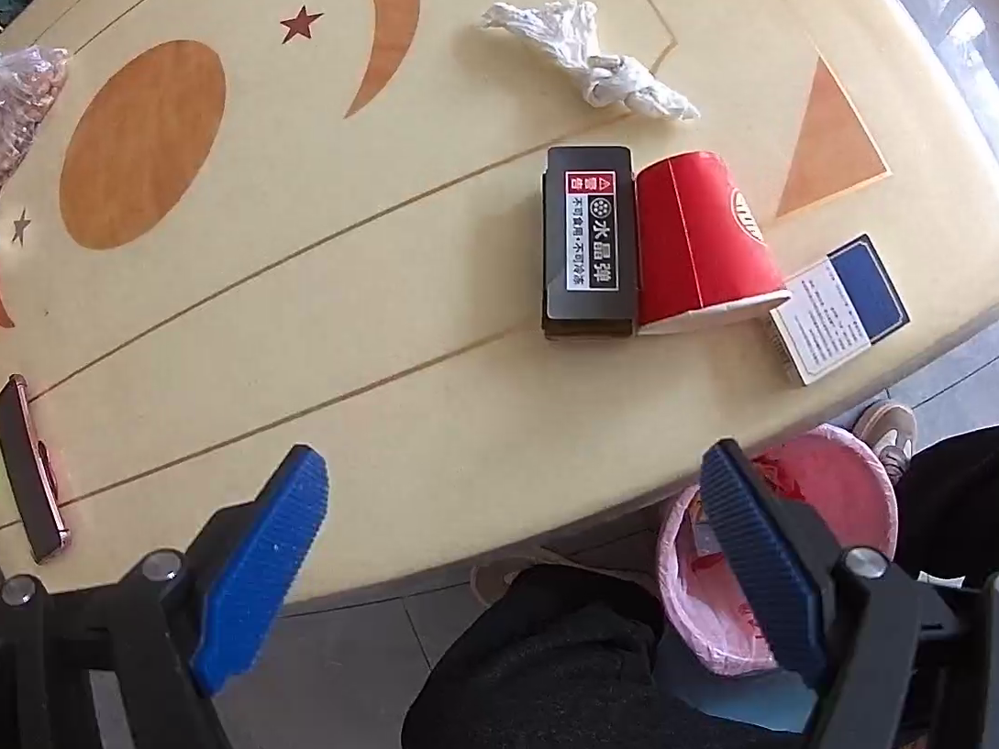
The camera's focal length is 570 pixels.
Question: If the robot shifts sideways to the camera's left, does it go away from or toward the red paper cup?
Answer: away from

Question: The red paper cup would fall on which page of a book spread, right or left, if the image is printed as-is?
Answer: right

